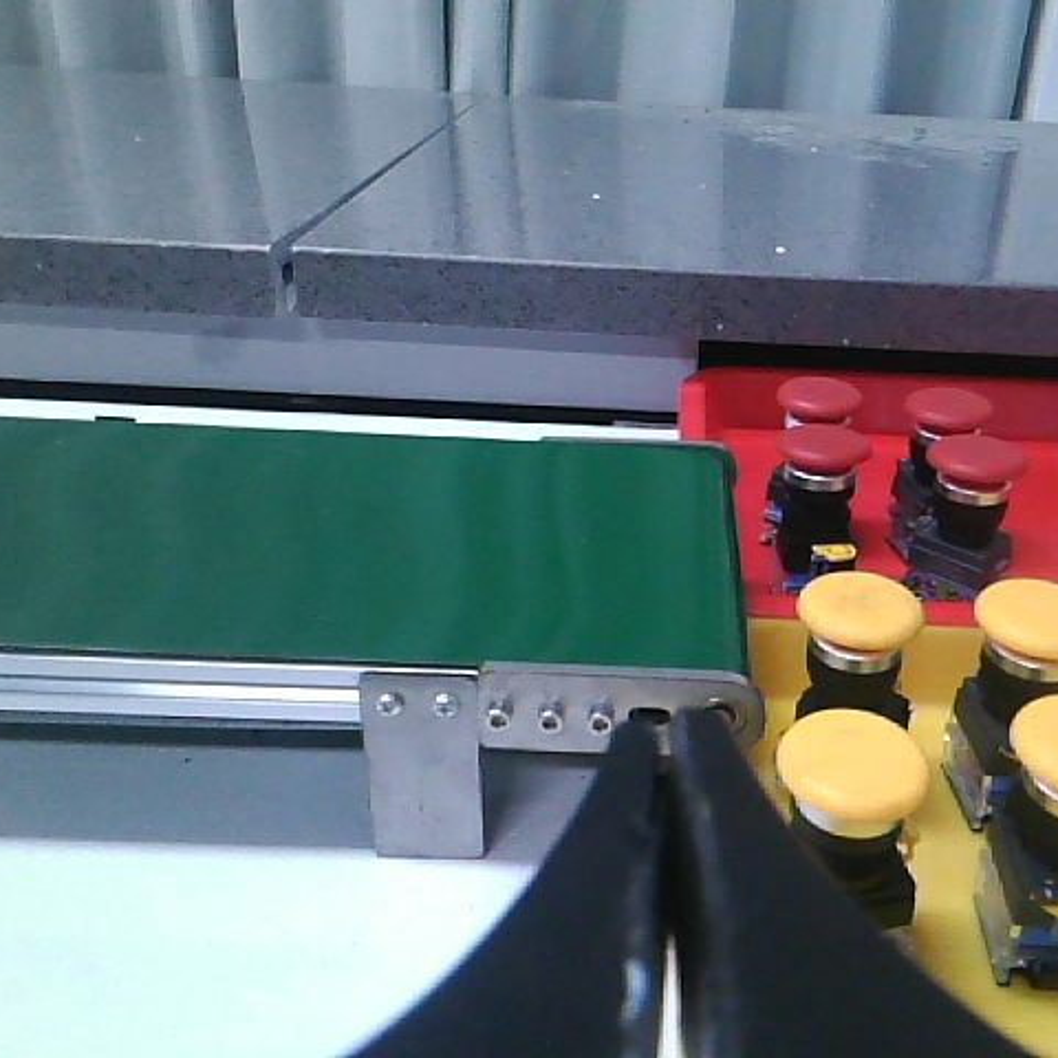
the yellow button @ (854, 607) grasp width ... 3.7 cm
